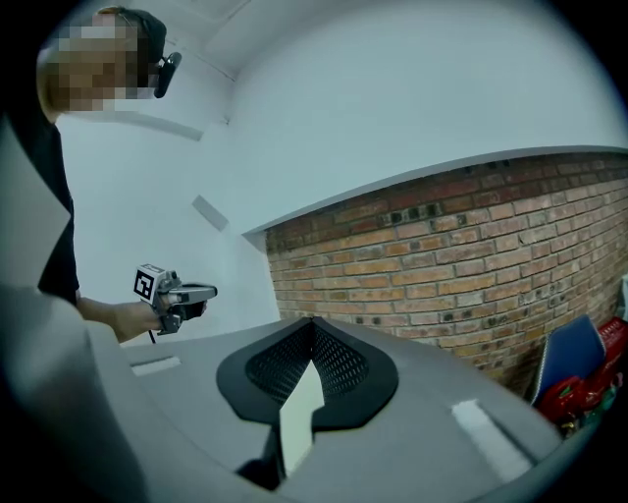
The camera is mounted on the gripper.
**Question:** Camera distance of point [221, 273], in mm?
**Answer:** Somewhere near 777 mm.

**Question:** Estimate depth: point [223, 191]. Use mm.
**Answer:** About 730 mm.

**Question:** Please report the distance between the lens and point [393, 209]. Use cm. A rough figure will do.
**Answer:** Depth: 52 cm.

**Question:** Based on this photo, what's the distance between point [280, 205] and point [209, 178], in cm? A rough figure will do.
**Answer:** Around 48 cm.

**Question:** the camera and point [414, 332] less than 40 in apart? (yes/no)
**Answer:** yes

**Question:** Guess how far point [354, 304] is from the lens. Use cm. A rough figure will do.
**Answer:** Somewhere near 63 cm.

